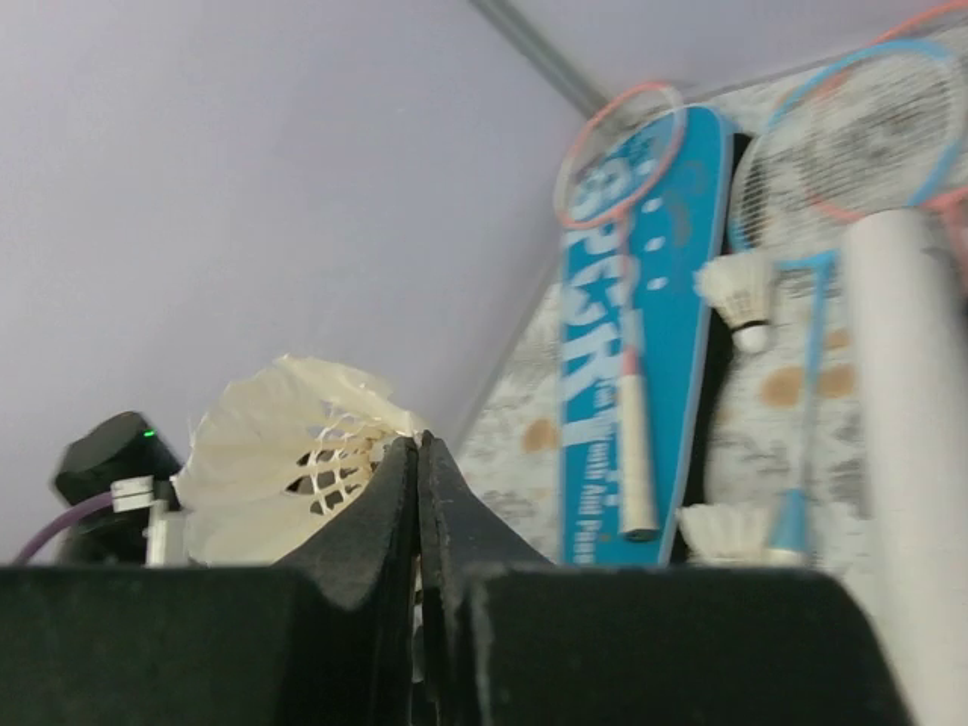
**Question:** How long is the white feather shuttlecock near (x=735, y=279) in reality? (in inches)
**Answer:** 3.0 inches

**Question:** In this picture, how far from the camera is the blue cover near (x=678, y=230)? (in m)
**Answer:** 0.709 metres

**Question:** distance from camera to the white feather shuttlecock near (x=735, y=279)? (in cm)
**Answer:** 57.2 centimetres

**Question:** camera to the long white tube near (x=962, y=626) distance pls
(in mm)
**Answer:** 320 millimetres

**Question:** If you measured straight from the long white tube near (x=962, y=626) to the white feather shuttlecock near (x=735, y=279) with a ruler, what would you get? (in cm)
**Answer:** 32.6 centimetres

